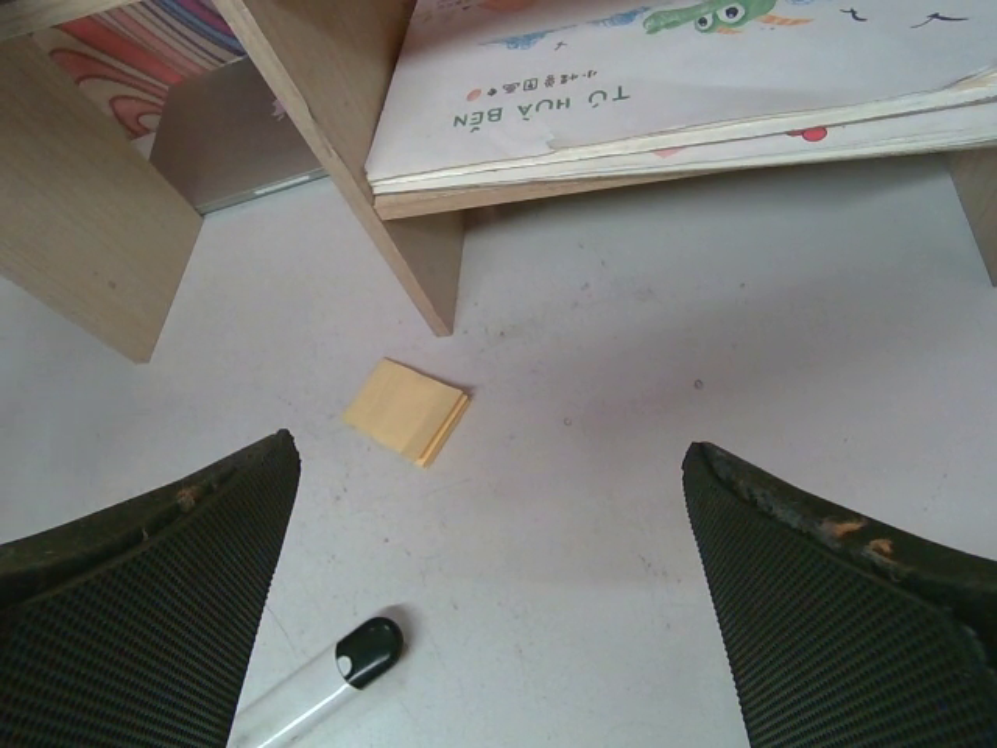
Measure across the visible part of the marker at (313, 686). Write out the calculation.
Real size: about 2.7 cm
Edges: (301, 669), (331, 711)
Apparent size = sqrt((331 - 301)^2 + (711 - 669)^2) = 52 px
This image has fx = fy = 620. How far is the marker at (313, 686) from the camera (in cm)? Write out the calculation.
Distance = focal length * real size / apparent size = 620 * 2.7 / 52 = 32.2 cm
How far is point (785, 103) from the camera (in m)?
0.25
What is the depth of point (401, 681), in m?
0.32
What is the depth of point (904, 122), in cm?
23.6
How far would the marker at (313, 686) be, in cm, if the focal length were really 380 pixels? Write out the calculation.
Distance = focal length * real size / apparent size = 380 * 2.7 / 52 = 19.7 cm
